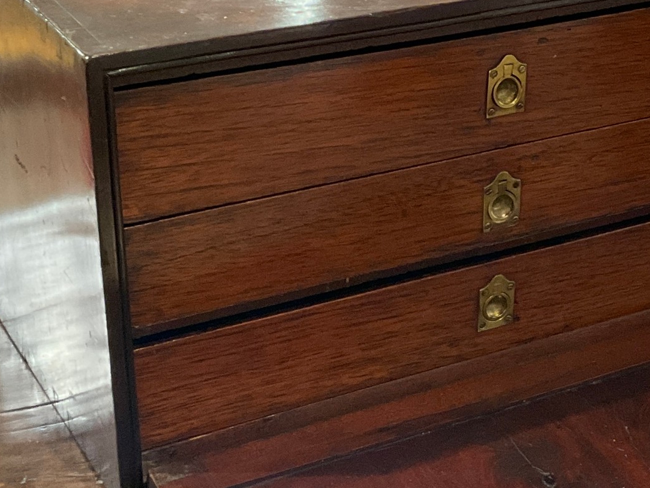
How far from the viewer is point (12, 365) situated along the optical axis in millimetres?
1185

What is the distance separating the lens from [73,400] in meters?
1.07

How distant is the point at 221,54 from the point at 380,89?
4.7 inches

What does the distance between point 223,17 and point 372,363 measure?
0.96 feet

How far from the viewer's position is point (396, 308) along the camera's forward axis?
41.3 inches

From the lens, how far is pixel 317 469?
1.00m

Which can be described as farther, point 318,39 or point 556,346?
point 556,346

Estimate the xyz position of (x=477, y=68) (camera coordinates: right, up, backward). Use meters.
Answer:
(0.10, 0.12, -0.98)

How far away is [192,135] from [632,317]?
0.43 m

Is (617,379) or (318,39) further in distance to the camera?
(617,379)

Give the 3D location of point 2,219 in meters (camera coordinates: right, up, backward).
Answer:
(-0.25, 0.02, -1.16)

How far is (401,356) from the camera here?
3.51 ft

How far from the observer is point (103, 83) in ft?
2.82

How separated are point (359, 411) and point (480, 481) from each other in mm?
110

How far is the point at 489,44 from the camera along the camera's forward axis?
0.97 m

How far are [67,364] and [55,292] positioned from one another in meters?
0.06

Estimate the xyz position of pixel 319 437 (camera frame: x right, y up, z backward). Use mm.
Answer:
(-4, -137, -1026)

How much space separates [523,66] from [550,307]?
22 cm

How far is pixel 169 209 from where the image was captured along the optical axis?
0.93 metres

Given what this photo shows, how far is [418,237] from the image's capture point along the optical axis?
1.03 metres
